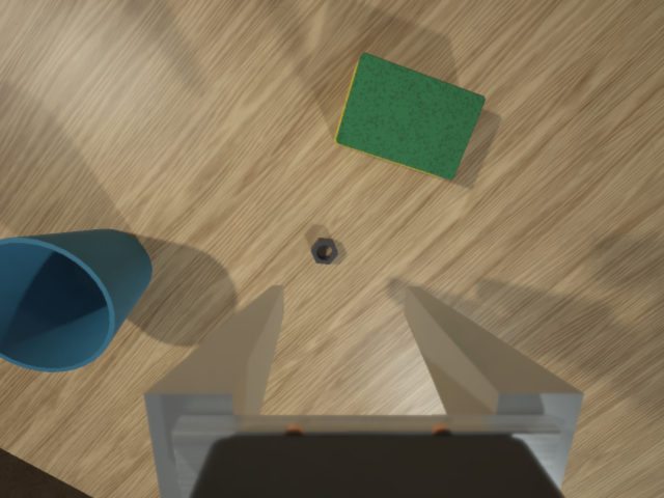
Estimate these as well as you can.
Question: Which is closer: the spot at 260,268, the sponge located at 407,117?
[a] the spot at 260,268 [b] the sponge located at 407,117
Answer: [b]

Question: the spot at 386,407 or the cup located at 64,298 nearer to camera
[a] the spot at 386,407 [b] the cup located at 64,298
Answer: [b]

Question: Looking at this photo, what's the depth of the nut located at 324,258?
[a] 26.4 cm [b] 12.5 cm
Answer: [a]

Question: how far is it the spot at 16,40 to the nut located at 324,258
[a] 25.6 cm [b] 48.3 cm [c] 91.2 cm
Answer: [a]

